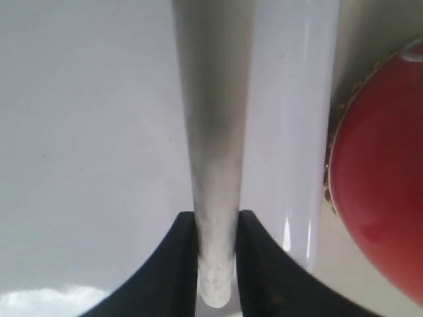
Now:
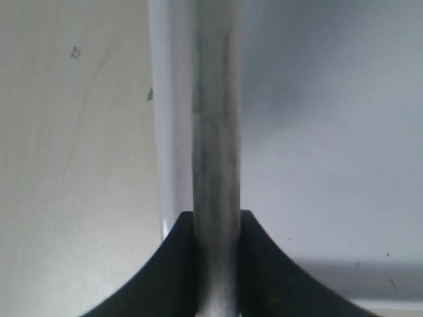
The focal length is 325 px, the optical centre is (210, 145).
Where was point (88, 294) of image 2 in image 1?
out of view
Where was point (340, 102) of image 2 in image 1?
[57, 186]
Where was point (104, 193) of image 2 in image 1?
out of view
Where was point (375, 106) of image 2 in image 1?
[93, 183]
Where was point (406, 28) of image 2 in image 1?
[91, 114]
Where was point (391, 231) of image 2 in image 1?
hidden
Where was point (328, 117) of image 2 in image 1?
[52, 202]
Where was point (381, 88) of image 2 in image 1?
[91, 167]
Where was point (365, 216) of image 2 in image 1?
[128, 275]
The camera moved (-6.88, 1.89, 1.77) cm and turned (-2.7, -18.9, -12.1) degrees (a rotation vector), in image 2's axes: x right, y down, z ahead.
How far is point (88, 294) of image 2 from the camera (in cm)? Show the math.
Match in image 1: out of view, so can't triangulate
Depth: about 17.9 cm
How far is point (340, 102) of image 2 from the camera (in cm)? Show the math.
Match in image 1: (57, 186)
Lens distortion: small
Corrected for the turn = (57, 186) rotated by (2.7, 18.9, 12.1) degrees = (171, 148)
Parallax in x = 171 - 340 = -169 px
Pixels from centre = 171 - 210 = -39 px
Depth = (focal length * move right - pixels from centre * move ahead) / parallax = (325 * (-6.88) - (-39) * 1.77) / (-169) = (-2236 - (-69.03)) / (-169) = -2166.97 / (-169) = 12.8 cm
